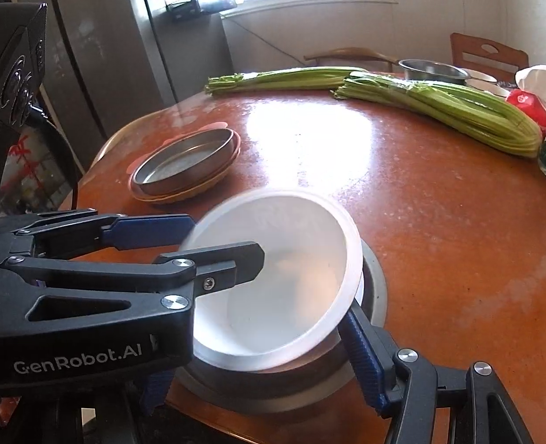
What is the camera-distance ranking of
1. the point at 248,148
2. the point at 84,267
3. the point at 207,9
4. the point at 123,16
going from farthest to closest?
the point at 207,9, the point at 123,16, the point at 248,148, the point at 84,267

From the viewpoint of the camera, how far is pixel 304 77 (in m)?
0.559

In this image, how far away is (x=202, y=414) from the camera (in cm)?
14.3

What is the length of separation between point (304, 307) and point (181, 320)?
0.097 m

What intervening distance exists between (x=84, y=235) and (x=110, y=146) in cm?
70.9

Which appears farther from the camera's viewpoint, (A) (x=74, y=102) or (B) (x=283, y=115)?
(A) (x=74, y=102)

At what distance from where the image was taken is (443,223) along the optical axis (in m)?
0.227

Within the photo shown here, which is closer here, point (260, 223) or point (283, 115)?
point (260, 223)

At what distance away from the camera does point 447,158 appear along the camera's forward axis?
0.302 m

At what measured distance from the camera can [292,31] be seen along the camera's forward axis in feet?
3.812

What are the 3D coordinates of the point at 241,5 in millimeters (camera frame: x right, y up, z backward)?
(-159, 1157, -1102)

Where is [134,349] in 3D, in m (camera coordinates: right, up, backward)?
(-0.033, -0.031, -0.054)

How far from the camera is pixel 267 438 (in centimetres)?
12.7

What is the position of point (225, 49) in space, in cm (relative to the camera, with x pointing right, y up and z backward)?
(-25.2, 94.3, -125.6)

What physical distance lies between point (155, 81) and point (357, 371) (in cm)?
108.4

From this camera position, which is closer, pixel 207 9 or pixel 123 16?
pixel 123 16

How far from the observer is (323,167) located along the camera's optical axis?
32.3cm

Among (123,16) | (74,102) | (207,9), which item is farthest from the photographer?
(74,102)

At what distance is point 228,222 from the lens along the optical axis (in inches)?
6.56

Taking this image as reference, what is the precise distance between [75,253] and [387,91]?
510mm

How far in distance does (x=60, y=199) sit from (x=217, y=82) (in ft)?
5.270

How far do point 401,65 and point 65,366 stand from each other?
0.652 m

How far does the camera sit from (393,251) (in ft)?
0.708
